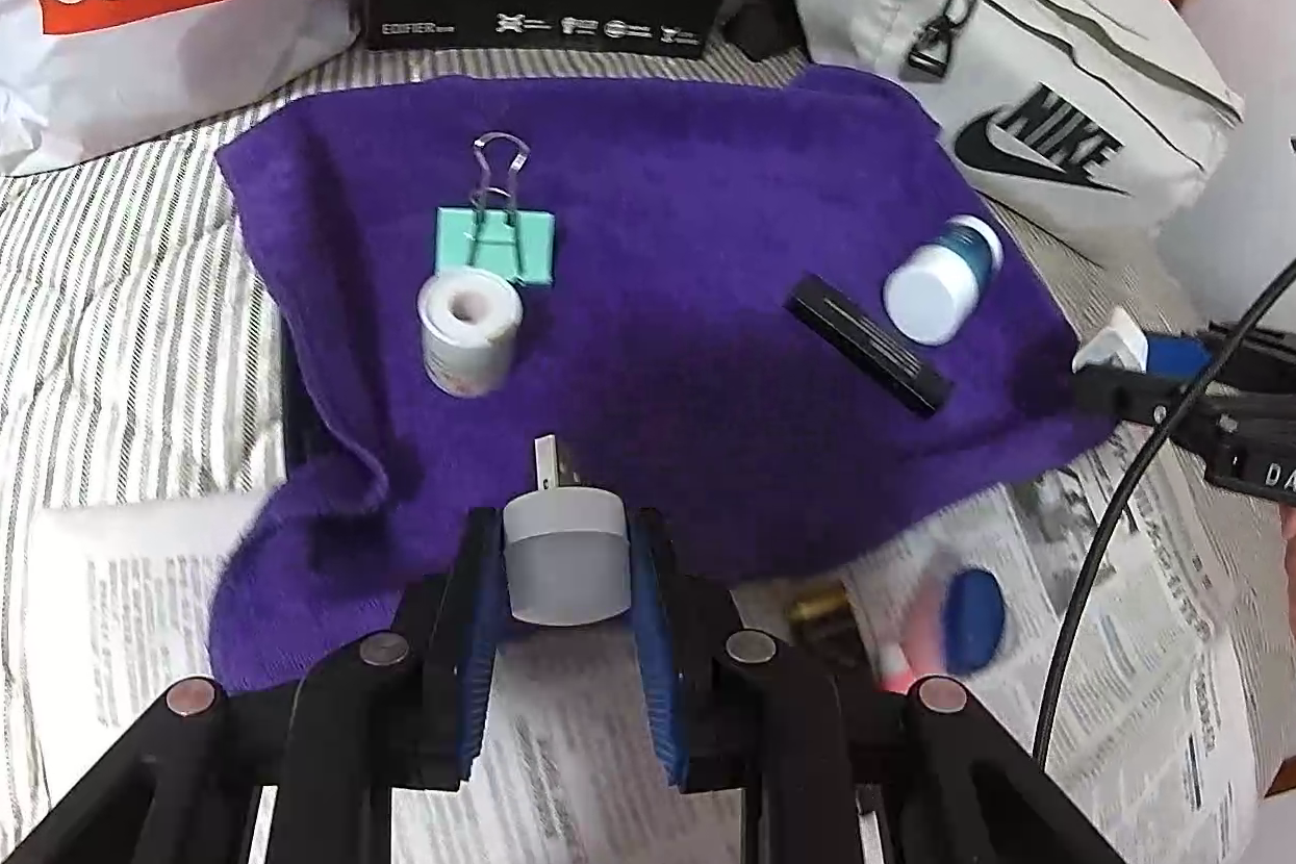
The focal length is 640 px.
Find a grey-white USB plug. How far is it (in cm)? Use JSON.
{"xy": [566, 561], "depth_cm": 10.8}
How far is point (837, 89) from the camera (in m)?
0.315
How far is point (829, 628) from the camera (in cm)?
17.6
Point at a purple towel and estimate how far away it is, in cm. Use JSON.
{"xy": [677, 223], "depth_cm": 27.0}
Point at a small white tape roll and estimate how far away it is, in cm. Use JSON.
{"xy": [467, 324], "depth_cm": 18.6}
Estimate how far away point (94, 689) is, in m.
0.133
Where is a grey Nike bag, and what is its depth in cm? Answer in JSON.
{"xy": [1040, 56], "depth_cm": 26.8}
